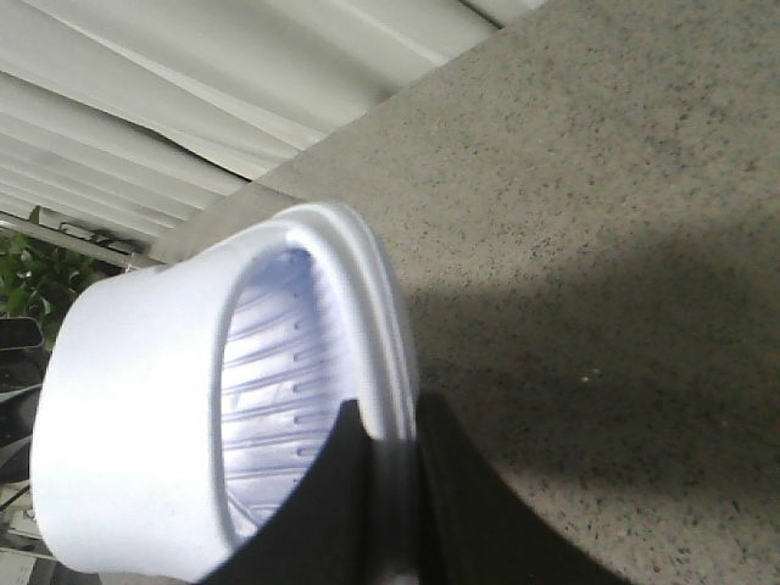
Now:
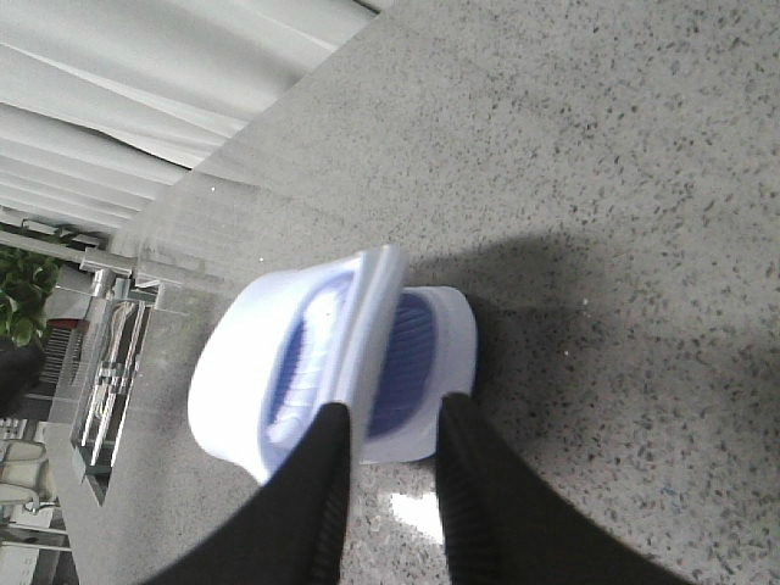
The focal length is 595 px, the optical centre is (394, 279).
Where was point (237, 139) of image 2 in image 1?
[310, 152]
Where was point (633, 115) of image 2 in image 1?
out of view
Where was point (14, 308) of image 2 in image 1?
[47, 311]
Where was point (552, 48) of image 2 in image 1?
[767, 58]
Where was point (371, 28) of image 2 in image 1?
[494, 41]
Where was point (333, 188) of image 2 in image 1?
[447, 202]
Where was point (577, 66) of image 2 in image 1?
out of view
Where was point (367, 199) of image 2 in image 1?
[497, 215]
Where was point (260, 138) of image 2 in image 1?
[343, 151]
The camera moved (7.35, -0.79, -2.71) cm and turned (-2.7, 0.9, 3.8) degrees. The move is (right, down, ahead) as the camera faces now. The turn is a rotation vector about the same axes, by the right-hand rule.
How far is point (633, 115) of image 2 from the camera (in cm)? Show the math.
Match in image 1: out of view, so can't triangulate
Depth ≈ 22.9 cm
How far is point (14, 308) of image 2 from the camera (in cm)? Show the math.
Match in image 1: (47, 311)
Lens distortion: small
With the camera's turn undone = (47, 311) rotated by (2.7, -0.9, -3.8) degrees = (37, 307)
Shift in x = 37 − 14 = 23 px
Pixels from centre = 37 − 394 = -357 px
Depth = (focal length × move right − pixels from centre × move ahead) / shift = (595 × 7.35 − (-357) × (-2.71)) / 23 = (4373.25 − 967.47) / 23 = 3405.78 / 23 = 148.1 cm
